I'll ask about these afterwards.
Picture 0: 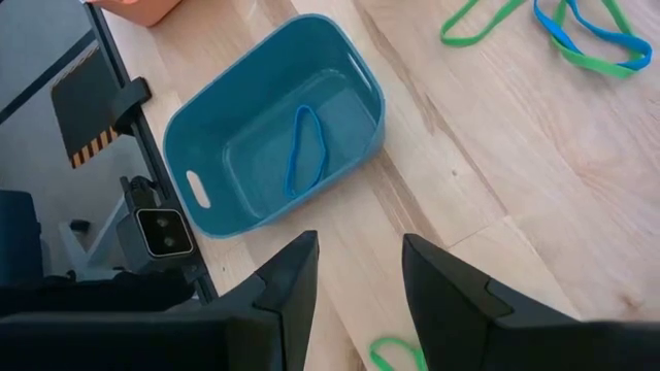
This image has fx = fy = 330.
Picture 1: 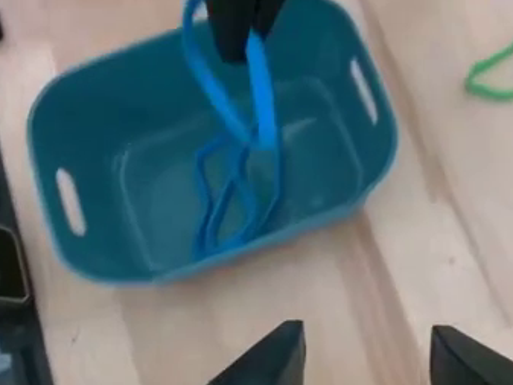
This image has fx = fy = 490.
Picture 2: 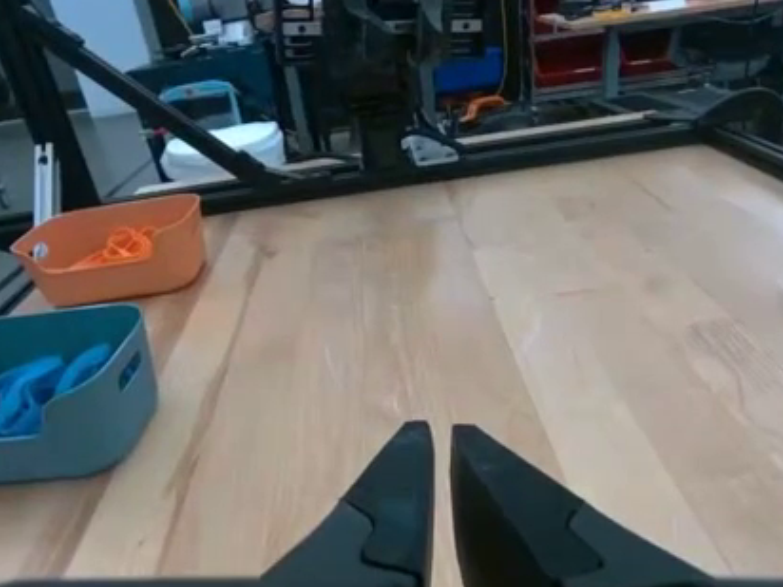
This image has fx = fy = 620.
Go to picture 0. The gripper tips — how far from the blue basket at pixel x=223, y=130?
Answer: approx. 20.7 centimeters
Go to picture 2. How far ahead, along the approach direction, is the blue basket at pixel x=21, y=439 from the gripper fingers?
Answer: approx. 17.7 centimeters
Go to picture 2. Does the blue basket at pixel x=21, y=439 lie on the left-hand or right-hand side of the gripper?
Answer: left
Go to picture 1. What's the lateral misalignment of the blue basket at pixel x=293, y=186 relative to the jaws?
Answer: left by 2.7 centimeters
